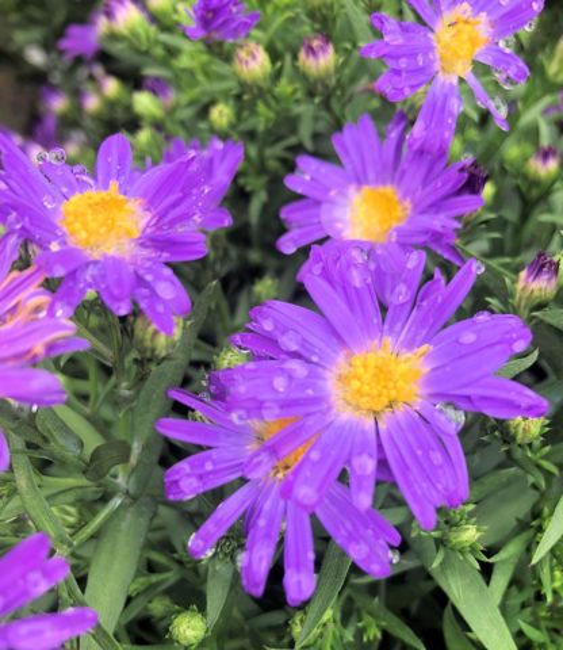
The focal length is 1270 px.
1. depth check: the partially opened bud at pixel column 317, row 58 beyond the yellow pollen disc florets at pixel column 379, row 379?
Yes.
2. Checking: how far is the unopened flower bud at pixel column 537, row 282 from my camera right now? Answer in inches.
Roughly 6.4 in from the viewpoint.
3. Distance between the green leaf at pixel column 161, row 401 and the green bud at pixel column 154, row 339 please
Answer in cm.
I'd say 0.8 cm.
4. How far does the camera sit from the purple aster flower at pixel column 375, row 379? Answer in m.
The purple aster flower at pixel column 375, row 379 sits about 0.147 m away.
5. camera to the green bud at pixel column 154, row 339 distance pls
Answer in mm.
159 mm from the camera.
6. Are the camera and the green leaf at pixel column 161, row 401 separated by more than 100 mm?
Yes.
